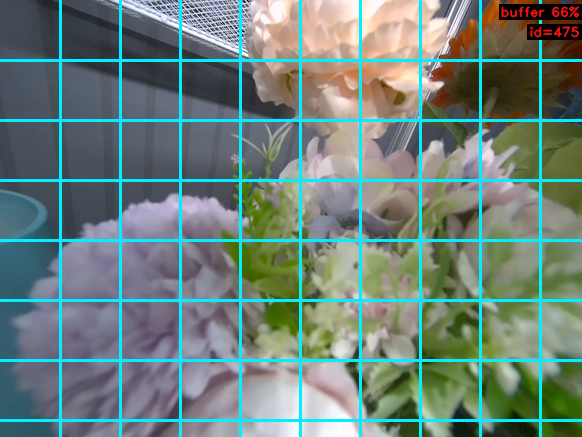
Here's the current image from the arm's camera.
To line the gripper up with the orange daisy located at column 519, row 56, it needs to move 6 in to the right.
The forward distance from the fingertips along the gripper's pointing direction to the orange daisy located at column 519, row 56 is 5 in.
